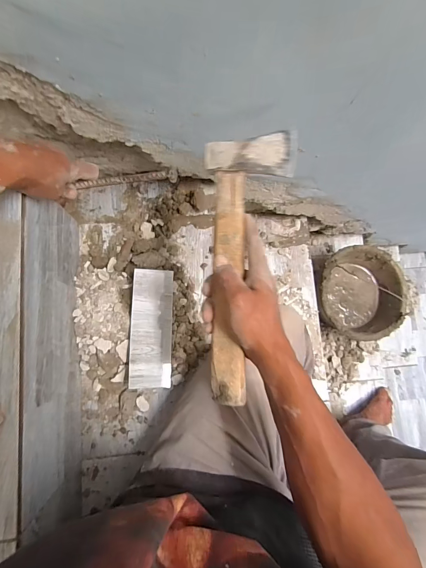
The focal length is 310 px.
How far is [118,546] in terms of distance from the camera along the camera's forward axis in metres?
0.216

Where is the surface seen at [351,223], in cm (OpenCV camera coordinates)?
(39.6, -17.2, 88.7)

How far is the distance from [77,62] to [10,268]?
0.225 metres

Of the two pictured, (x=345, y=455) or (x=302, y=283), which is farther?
(x=302, y=283)

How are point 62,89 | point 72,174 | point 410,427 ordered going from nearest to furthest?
point 62,89, point 72,174, point 410,427

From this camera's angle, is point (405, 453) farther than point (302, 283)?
No

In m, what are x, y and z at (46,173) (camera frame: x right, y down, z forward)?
(-0.185, -0.123, 0.343)

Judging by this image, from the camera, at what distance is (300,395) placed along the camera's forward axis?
0.970 feet

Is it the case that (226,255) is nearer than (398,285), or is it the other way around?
(226,255)

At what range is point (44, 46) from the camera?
0.277 metres

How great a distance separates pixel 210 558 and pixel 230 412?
169mm

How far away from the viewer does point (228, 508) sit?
0.389 metres

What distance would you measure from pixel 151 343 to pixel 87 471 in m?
0.230

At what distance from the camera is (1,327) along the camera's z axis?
1.114 ft

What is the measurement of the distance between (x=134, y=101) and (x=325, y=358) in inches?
32.17

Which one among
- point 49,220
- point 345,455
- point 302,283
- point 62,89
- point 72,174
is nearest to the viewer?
point 345,455

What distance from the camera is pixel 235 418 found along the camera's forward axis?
432 millimetres

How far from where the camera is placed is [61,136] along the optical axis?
0.421 meters

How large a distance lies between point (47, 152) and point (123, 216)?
0.742 ft

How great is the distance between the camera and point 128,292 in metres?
0.521

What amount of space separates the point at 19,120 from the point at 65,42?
15.6 cm

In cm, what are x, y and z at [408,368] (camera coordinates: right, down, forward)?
(74.6, 32.4, 118.4)

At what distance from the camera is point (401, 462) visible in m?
0.546
